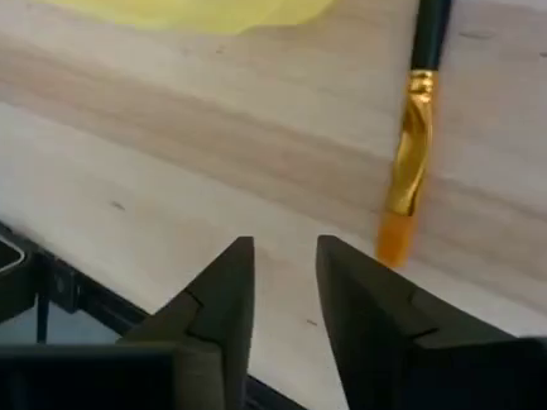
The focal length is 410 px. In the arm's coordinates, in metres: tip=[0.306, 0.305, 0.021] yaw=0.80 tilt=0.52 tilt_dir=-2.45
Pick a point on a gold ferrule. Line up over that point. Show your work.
Gold ferrule: pixel (417, 103)
Going straight down, the gripper lands at: (330, 224)
Error right in the picture ≈ 0.023 m
Error up in the picture ≈ 0.039 m
Picture right, in the arm's axes = (cos(yaw), sin(yaw)) = (cos(0.80), sin(0.80)) = (0.697, 0.717)
Picture up, in the arm's axes = (-sin(yaw), cos(yaw)) = (-0.717, 0.697)
Move = error right × picture right + error up × picture up = 0.023 × (0.697, 0.717) + 0.039 × (-0.717, 0.697) = (-0.012, 0.044) m
Goal = tip + move = (0.306, 0.305) + (-0.012, 0.044) = (0.294, 0.349) m
Distance to move = √((-0.012)² + 0.044²) = 0.046 m
Already lined up (within 0.02 m)? 0.046 ≥ 0.02, so no
